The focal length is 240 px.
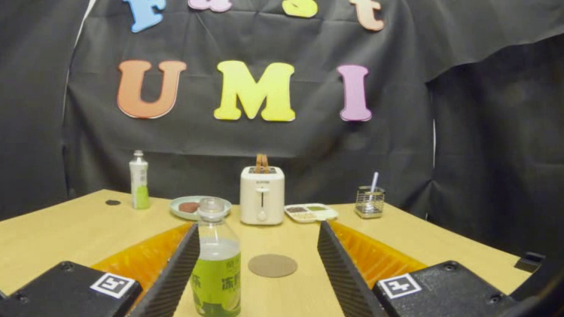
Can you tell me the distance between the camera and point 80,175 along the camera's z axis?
0.76 meters

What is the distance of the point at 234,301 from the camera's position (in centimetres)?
22.0

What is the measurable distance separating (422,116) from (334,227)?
1147 millimetres

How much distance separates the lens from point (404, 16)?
102.0 cm

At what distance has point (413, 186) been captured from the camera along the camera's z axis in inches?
41.52

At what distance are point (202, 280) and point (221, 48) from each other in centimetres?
101.4

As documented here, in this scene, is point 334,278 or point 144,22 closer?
point 334,278

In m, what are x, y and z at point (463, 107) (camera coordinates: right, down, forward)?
(0.825, -0.225, 0.836)

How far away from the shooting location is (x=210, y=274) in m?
0.20

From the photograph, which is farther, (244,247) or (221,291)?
(244,247)

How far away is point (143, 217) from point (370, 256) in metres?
0.66

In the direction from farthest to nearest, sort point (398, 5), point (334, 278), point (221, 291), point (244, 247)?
point (398, 5) > point (244, 247) > point (221, 291) > point (334, 278)

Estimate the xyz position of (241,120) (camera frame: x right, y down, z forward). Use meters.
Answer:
(-0.161, -0.170, 0.946)

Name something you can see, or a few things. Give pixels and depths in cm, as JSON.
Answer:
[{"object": "bottle", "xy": [217, 263], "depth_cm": 20.1}, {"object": "toaster", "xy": [262, 195], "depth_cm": 64.2}, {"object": "coaster", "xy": [272, 265], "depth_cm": 42.0}]

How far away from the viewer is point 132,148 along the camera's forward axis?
0.83m

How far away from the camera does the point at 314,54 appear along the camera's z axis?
987 millimetres

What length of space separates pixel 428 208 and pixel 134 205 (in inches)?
50.91

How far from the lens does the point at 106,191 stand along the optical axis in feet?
2.50
